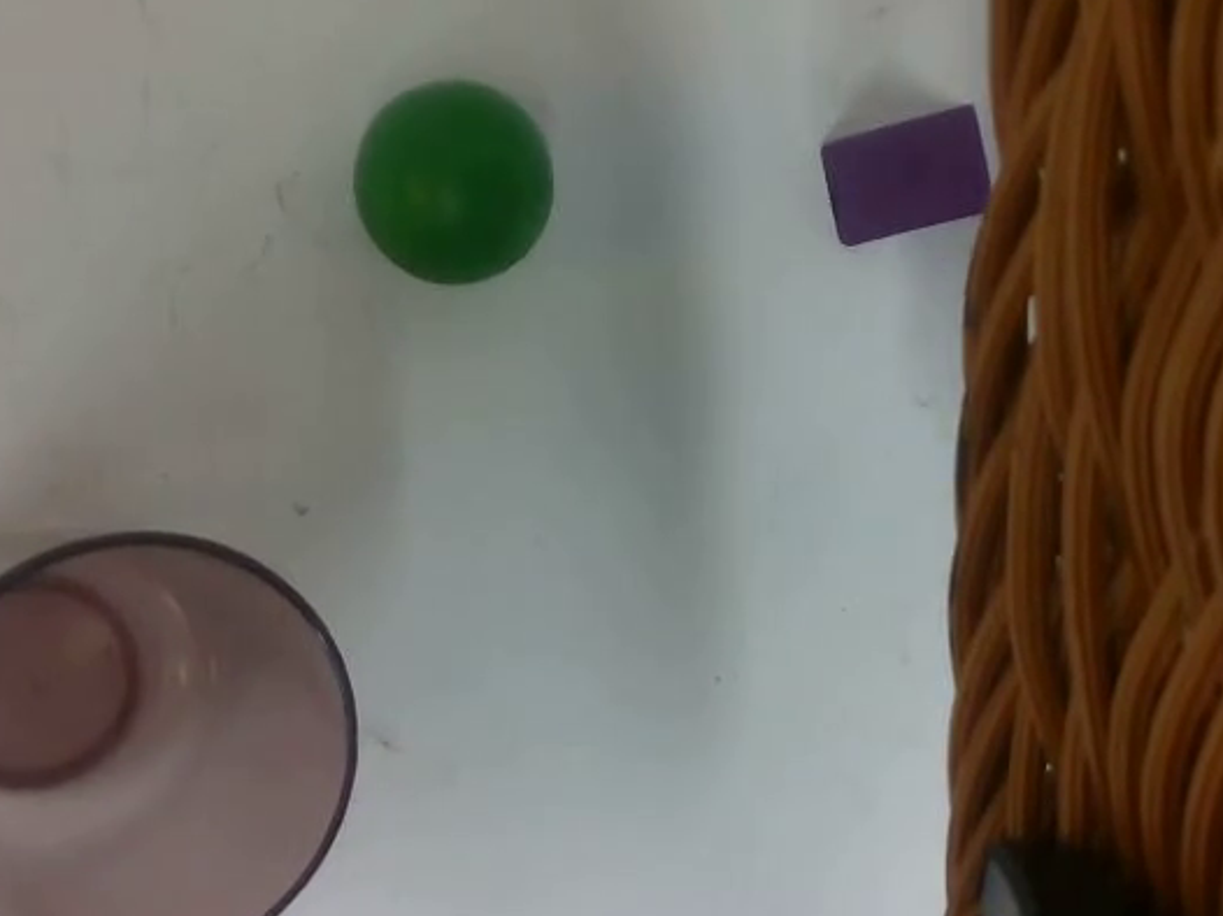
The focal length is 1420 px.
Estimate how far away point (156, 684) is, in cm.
31.3
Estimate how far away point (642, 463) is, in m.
0.379
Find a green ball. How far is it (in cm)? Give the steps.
Position in the image: (452, 182)
Opposite edges: (453, 80), (453, 284)
Size in pixels = 284 - 80 = 204 px
Actual size ~ 4.4 cm
Depth = focal length * actual size / size in pixels = 1420 * 4.4 / 204 = 30.6 cm
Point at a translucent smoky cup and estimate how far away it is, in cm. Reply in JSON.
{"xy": [124, 759], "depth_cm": 31.2}
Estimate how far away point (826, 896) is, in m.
0.412
